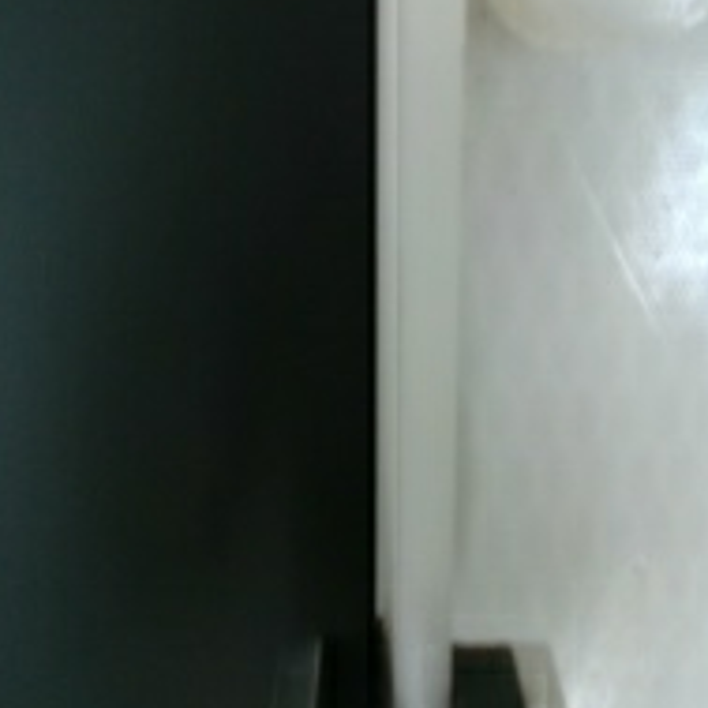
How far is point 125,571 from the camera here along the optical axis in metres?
0.108

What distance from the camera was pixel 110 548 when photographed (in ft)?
0.353

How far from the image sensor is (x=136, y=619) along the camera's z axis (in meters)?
0.109

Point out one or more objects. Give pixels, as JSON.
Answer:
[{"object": "black table", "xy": [136, 331]}, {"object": "tabletop", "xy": [623, 368]}]

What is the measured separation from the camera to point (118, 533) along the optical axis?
0.107 meters

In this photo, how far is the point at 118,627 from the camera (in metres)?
0.110
